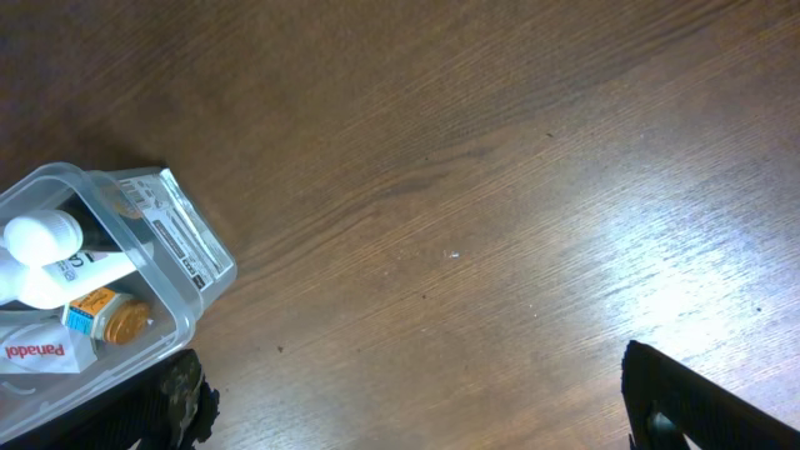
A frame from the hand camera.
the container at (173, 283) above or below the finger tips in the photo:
above
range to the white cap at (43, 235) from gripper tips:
23.6 centimetres
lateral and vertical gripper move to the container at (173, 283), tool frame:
14.0 centimetres left / 6.7 centimetres down
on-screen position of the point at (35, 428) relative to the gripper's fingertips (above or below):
below
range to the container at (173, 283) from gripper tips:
21.0 centimetres
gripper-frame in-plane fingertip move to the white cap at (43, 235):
19.7 centimetres left / 2.8 centimetres down
